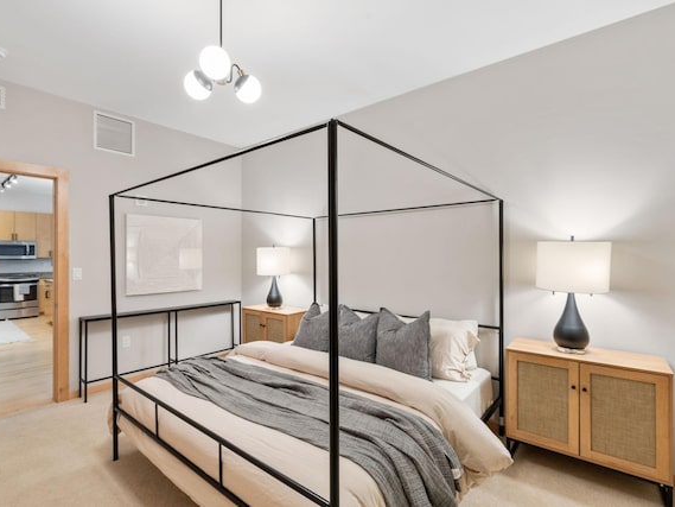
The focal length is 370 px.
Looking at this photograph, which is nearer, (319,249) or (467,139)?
(467,139)

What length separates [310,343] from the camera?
300 centimetres

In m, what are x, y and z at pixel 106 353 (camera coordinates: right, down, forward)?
(-2.30, 0.99, 3.64)

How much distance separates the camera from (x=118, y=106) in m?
3.50

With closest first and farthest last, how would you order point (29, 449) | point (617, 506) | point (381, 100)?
1. point (617, 506)
2. point (29, 449)
3. point (381, 100)

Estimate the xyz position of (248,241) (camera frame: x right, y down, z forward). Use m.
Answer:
(-1.14, -0.15, 4.74)

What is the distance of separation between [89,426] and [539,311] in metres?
3.51

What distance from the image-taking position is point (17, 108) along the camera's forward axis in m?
3.06

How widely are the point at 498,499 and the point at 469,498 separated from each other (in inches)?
6.4

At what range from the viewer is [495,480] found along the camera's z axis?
2255 millimetres

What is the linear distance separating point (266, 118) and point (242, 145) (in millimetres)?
1037

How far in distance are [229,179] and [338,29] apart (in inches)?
108

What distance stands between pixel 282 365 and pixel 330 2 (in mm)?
2321

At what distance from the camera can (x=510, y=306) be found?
9.20ft

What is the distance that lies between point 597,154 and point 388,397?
6.74 ft

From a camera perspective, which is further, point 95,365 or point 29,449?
point 95,365

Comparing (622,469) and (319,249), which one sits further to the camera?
(319,249)

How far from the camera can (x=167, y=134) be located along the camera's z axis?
4094 millimetres

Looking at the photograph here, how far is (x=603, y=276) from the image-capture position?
222 cm

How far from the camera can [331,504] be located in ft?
3.91

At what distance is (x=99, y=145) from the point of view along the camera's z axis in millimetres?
3570

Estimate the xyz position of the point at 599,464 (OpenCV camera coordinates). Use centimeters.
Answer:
(152, 123, 221)

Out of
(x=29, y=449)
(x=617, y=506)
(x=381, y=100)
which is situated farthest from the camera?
(x=381, y=100)
